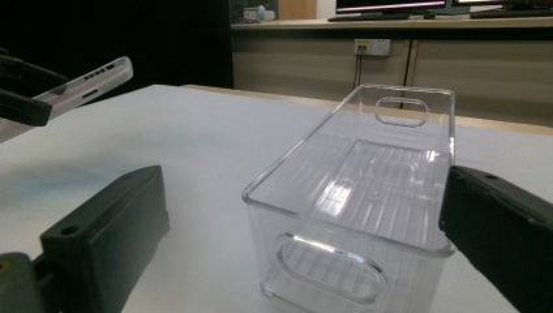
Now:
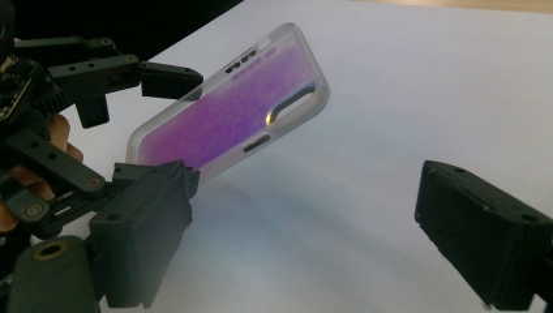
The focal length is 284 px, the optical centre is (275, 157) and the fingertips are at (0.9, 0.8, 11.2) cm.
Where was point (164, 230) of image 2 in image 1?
[36, 116]
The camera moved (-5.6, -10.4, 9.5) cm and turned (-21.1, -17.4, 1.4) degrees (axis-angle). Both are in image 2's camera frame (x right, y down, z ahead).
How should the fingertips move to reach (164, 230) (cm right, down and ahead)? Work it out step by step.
Match in image 1: (36, 116)
Lens distortion: small
Without the rotation = (36, 116) rotated by (21.1, 17.4, -1.4) degrees = (137, 21)
Disparity in y = 21 − 230 = -209 px
Pixels from centre = 21 − 157 = -136 px
Depth = (focal length × move down − pixels from centre × move ahead) / disparity = (284 × (-10.4) − (-136) × 9.5) / (-209) = (-2953.6 − (-1292)) / (-209) = -1661.6 / (-209) = 8.0 cm
Right of the camera = (x − centre x) × depth / focal length = (164 − 275) × 8.0 / 284 = -3.1 cm
Down from the camera = (y − centre y) × depth / focal length = (230 − 157) × 8.0 / 284 = 2.1 cm
Offset = (right, down, depth) − fingertips = (-3.1, 2.1, 8.0) − (0.9, 0.8, 11.2) = (-4.0, 1.3, -3.2) cm
Between the fingers? maybe
